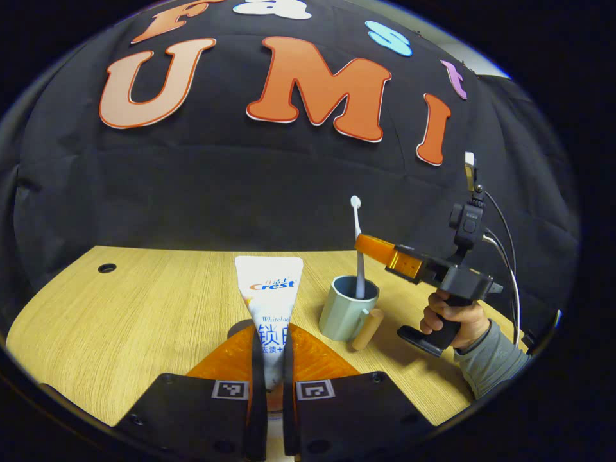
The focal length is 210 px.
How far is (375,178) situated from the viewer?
66.0 cm

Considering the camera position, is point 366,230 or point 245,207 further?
point 366,230

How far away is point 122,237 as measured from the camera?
17.92 inches

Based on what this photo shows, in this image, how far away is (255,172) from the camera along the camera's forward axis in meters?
0.519

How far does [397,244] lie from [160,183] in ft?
2.931

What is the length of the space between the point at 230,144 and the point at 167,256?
1.382 ft

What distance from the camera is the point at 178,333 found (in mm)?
265

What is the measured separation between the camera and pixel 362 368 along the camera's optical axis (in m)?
0.265

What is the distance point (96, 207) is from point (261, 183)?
541 mm

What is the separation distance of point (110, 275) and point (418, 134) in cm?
112.7

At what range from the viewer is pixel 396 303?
1.582 ft

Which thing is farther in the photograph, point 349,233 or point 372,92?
point 349,233

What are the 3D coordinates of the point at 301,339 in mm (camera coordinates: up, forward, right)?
(-71, 105, -1)

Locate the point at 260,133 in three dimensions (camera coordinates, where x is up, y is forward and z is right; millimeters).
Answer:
(288, 465, -111)

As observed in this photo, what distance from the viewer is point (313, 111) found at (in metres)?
0.471

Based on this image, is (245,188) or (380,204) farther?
(380,204)

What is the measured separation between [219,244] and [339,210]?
0.408m

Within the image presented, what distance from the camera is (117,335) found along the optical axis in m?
0.195

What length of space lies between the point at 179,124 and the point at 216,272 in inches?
18.11

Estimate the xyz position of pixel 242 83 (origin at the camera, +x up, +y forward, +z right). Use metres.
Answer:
(0.432, 0.374, -0.140)

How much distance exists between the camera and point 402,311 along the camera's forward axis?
0.446 meters

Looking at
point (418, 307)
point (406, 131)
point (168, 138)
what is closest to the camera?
point (168, 138)

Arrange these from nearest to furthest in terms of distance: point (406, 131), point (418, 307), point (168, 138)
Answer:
1. point (168, 138)
2. point (418, 307)
3. point (406, 131)
